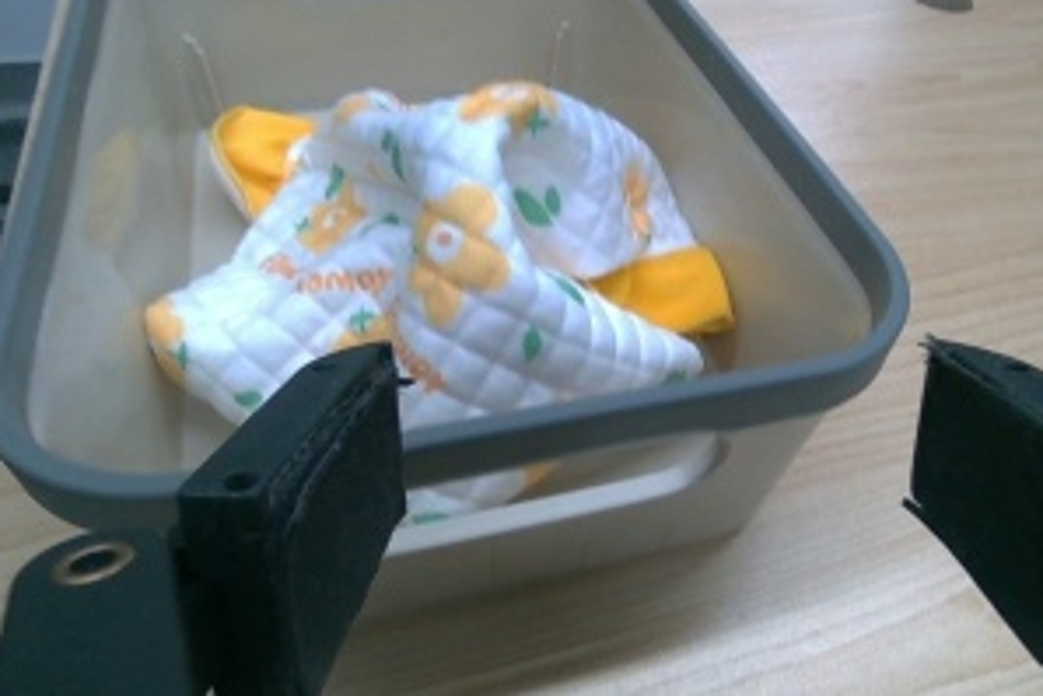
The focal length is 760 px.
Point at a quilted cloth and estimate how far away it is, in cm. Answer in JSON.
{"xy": [474, 201], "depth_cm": 17.3}
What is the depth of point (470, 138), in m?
0.18
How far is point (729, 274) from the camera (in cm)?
25.2
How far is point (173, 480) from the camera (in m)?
0.12
